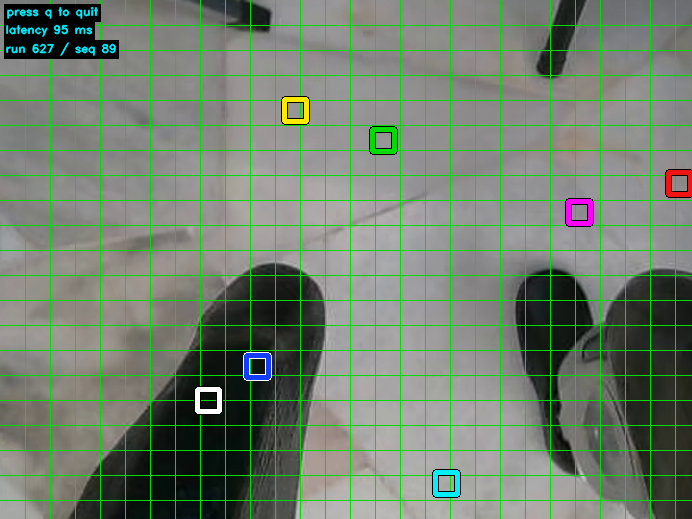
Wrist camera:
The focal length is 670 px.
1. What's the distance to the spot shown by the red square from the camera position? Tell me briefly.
Approximately 58.1cm.
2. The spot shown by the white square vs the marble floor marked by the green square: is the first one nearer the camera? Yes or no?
yes
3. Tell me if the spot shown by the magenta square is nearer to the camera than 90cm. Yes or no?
yes
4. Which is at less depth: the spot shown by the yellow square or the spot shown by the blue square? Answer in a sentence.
I'd say the spot shown by the blue square.
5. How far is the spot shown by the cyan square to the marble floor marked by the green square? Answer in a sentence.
It's about 32.8cm.
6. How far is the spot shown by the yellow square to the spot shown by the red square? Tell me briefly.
Estimated: 36.0cm.
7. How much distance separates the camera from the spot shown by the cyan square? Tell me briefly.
Approximately 62.1cm.
